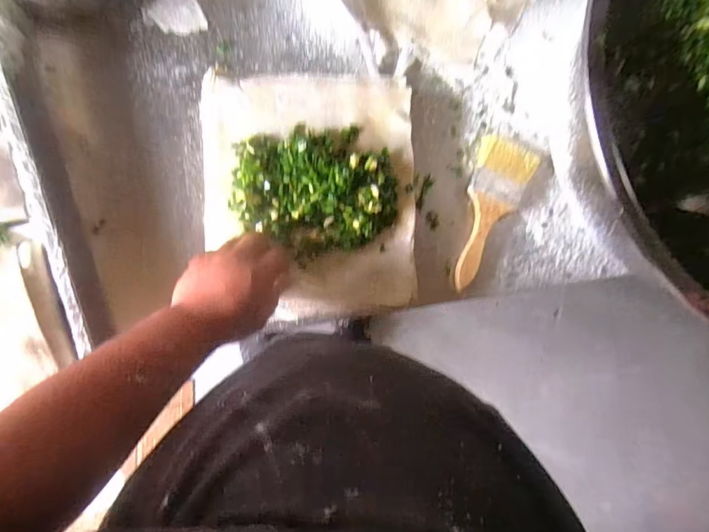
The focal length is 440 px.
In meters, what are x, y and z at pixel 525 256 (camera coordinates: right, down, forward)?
(0.225, -0.012, 0.607)

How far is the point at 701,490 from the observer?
1352 millimetres

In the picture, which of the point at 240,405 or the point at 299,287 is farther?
the point at 299,287

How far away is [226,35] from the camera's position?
0.523m

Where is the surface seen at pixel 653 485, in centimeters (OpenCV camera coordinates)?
(89.7, 66.3, 141.0)

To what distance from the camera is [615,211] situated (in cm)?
45.1

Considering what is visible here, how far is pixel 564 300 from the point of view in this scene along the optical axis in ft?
4.898

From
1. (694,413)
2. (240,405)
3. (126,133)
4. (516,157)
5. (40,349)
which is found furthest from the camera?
(694,413)

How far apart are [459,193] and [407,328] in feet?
3.017

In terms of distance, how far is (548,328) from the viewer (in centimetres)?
151.0

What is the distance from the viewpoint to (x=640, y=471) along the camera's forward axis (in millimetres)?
1420

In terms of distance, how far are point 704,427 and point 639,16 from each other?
4.287ft

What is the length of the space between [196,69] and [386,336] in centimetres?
108.2

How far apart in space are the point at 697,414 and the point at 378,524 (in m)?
1.515

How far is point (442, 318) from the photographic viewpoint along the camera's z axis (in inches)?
57.76

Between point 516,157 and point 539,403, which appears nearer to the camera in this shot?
point 516,157

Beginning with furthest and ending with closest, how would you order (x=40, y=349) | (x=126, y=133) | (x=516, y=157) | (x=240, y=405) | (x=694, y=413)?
(x=694, y=413), (x=516, y=157), (x=126, y=133), (x=40, y=349), (x=240, y=405)

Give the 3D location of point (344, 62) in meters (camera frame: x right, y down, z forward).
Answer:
(-0.013, -0.256, 0.554)

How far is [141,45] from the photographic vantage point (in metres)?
0.500

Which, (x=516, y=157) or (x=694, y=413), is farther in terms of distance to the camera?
(x=694, y=413)

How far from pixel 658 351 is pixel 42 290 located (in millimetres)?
1580

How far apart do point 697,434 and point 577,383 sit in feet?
1.042

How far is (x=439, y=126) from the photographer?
0.583 meters
